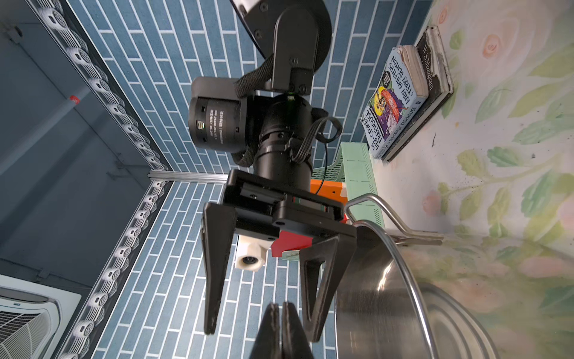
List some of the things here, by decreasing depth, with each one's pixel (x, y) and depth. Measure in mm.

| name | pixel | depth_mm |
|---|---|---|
| green plastic basket | [352, 166] | 644 |
| black book | [430, 48] | 364 |

